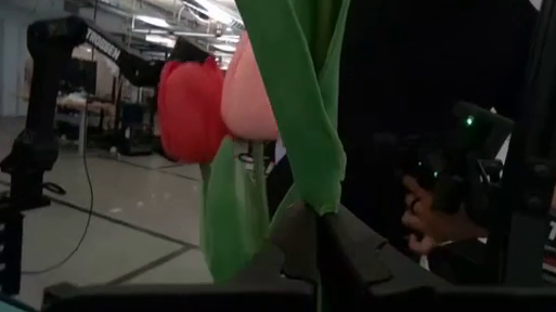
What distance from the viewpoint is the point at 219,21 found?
525.0 centimetres

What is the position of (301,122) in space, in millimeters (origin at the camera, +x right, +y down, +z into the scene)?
(7, -9, 96)

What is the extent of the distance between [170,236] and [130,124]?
9.393 ft

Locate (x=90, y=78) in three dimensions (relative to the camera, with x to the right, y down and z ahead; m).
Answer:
(-2.663, -1.103, 5.034)

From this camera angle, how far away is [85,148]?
5.082 meters

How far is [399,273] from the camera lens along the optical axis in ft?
0.199

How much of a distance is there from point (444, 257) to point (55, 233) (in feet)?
9.768

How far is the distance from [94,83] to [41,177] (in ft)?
15.762

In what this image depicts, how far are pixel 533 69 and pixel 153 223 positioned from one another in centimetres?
322.5

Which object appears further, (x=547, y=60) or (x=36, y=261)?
(x=36, y=261)

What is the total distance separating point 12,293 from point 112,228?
224.3 cm

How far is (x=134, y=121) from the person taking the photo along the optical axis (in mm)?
5218

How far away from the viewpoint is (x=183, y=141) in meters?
0.153

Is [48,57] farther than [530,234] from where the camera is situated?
Yes

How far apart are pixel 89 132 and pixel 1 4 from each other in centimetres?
221.8

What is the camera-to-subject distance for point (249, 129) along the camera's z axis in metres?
0.140

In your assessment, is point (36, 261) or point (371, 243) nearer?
point (371, 243)

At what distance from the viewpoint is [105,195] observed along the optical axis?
11.949 feet

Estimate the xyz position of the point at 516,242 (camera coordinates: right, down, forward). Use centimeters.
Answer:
(14.5, 5.3, 20.8)

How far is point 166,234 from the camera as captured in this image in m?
2.920

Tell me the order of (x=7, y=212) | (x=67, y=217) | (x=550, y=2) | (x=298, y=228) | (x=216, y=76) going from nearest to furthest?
(x=298, y=228) < (x=216, y=76) < (x=550, y=2) < (x=7, y=212) < (x=67, y=217)

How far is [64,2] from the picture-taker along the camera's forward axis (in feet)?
17.092

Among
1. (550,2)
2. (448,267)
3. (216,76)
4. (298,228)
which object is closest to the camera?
(298,228)
